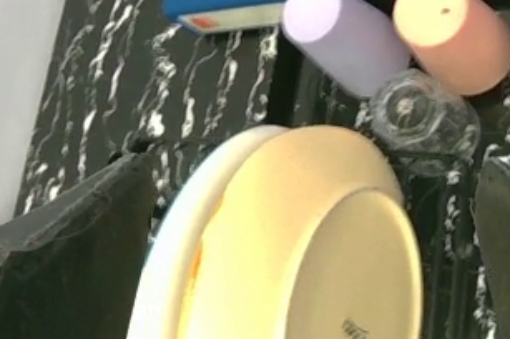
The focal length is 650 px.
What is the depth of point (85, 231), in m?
0.108
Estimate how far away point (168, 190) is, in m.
0.790
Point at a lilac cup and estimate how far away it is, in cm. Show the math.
Location: (341, 32)
Opposite edges: (317, 66), (372, 6)
Span in pixels = √((372 − 317)² + (66 − 6)²) = 81 px
Real span ≈ 7.5 cm
Depth = focal length × real span ÷ span in pixels = 650 × 7.5 ÷ 81 = 60.2 cm
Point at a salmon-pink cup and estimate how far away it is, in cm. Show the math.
Location: (454, 32)
Opposite edges: (424, 70), (482, 0)
Span in pixels = √((482 − 424)² + (70 − 0)²) = 91 px
Real span ≈ 7.5 cm
Depth = focal length × real span ÷ span in pixels = 650 × 7.5 ÷ 91 = 53.6 cm
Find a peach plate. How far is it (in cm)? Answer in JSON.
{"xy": [341, 328], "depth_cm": 30.8}
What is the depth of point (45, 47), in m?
0.994
